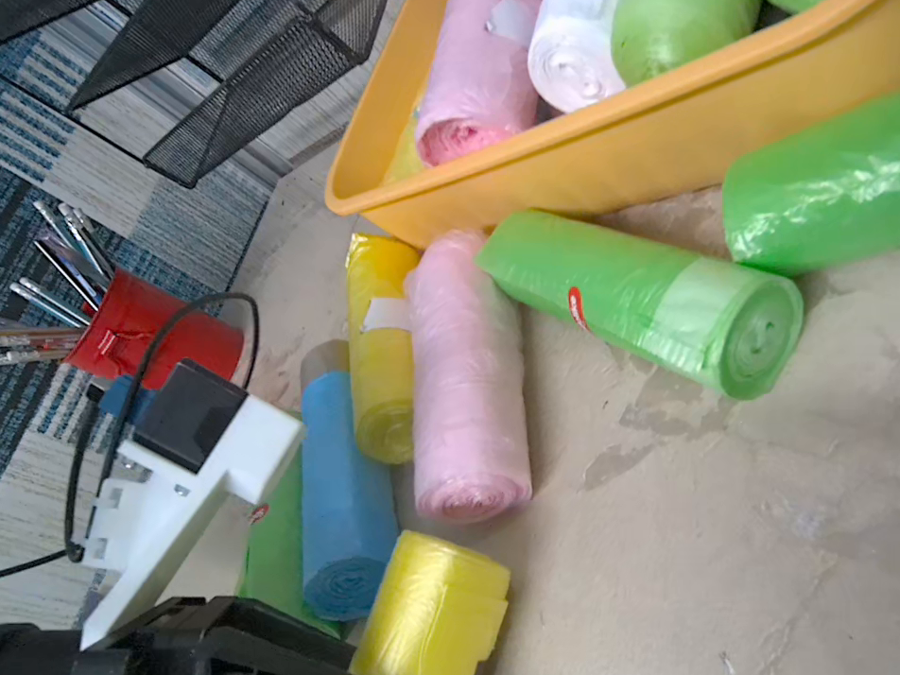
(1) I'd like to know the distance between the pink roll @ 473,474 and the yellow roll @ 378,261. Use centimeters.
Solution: Roughly 17.7 centimeters.
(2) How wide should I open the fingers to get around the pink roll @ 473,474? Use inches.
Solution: That'd be about 2.0 inches.
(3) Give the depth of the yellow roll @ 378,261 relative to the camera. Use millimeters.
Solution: Estimated at 385 millimeters.
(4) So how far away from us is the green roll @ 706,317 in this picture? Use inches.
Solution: Roughly 8.3 inches.
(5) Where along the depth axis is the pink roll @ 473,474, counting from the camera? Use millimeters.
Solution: About 262 millimeters from the camera.
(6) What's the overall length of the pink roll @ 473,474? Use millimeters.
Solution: It measures roughly 138 millimeters.
